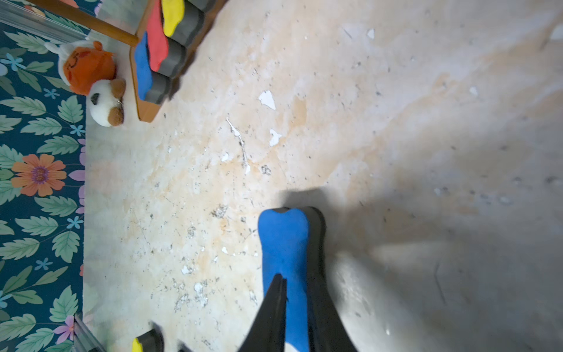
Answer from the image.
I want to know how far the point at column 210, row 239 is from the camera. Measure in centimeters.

18.5 cm

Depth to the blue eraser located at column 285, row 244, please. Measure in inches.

4.1 in

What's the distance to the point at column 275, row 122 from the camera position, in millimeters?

142 mm

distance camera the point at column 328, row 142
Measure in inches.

4.6 in

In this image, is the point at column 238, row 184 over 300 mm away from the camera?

no

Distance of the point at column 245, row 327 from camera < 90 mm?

no

